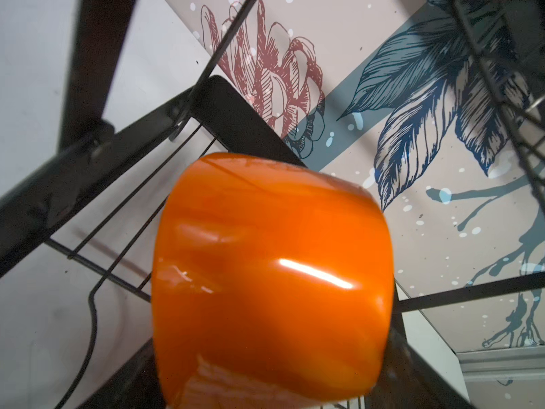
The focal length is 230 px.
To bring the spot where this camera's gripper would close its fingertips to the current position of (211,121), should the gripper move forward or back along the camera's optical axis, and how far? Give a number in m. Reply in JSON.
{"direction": "forward", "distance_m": 0.118}

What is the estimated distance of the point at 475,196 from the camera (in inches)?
14.78

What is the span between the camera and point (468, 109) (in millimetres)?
321

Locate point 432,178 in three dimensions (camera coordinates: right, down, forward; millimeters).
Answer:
(269, -41, 381)

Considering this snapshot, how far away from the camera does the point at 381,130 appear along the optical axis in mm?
368

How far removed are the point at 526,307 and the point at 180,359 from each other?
2.165 ft

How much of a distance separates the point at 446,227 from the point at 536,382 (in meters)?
0.368

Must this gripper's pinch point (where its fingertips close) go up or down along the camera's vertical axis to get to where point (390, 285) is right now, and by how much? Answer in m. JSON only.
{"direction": "up", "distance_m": 0.026}

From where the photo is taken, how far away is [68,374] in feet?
0.369

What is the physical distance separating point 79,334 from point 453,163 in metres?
0.472

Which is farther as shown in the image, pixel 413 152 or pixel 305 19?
pixel 413 152

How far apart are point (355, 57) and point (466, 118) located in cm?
18.1

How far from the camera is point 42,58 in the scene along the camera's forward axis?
172mm

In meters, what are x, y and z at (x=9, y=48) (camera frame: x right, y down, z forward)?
(-0.182, -0.101, 0.160)

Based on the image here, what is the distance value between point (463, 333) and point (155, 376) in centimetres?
68.5

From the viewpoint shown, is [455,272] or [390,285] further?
[455,272]

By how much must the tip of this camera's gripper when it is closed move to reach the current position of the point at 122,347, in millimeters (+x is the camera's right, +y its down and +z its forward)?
(-81, 23, 30)

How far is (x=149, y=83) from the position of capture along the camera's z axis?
0.233 meters

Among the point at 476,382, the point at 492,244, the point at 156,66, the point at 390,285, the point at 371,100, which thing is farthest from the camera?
the point at 476,382

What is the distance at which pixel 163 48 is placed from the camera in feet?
0.899

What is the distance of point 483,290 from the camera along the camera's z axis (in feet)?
0.652

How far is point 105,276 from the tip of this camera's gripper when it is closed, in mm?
90

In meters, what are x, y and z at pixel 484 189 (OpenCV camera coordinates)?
(0.343, -0.023, 0.365)

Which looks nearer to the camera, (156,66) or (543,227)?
(156,66)

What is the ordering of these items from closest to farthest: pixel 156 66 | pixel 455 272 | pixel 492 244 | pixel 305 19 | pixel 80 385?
1. pixel 80 385
2. pixel 156 66
3. pixel 305 19
4. pixel 492 244
5. pixel 455 272

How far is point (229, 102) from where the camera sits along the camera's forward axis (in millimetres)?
200

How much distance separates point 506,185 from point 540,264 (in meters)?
0.169
